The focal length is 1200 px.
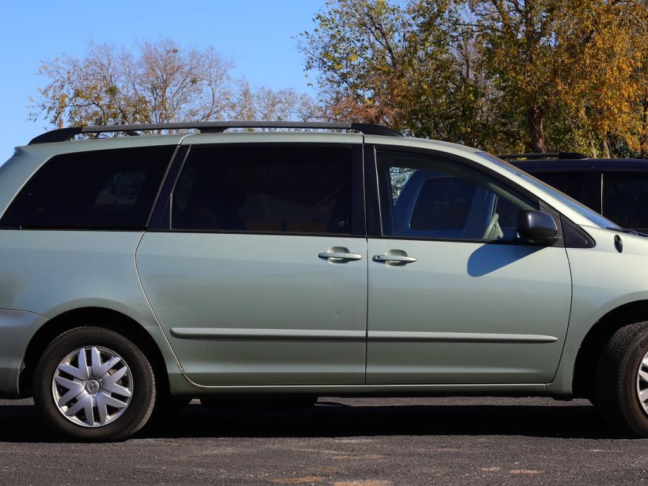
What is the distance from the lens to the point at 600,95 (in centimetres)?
3167

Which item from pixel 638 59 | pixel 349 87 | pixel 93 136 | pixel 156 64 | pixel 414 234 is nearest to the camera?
pixel 414 234

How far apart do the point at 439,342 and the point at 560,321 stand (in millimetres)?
708

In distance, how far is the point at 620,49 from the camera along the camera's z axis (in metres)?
31.3

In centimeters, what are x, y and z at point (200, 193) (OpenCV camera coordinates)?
(-74, -29, 722)

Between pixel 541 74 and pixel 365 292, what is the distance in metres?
26.2

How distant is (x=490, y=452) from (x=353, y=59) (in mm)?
42113

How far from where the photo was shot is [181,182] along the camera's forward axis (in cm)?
724

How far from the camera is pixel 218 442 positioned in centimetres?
712

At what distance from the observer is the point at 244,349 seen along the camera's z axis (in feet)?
23.0

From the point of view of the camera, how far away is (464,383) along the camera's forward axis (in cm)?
698

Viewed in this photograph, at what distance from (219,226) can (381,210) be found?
0.96 m

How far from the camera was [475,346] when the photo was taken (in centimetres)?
691

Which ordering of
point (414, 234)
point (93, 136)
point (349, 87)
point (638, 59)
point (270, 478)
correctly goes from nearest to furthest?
point (270, 478) < point (414, 234) < point (93, 136) < point (638, 59) < point (349, 87)

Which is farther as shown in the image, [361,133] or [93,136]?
[93,136]

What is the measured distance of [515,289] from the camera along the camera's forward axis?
6.89m

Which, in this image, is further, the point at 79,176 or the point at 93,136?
the point at 93,136

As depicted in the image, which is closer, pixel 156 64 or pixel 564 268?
pixel 564 268

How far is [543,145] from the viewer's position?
113 feet

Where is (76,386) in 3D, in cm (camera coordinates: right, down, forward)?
(-144, 83, 703)

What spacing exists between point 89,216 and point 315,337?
156 centimetres

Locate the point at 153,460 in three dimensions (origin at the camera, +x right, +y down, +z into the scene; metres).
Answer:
(-0.91, 1.16, 6.48)

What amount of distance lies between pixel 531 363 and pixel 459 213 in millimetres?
977
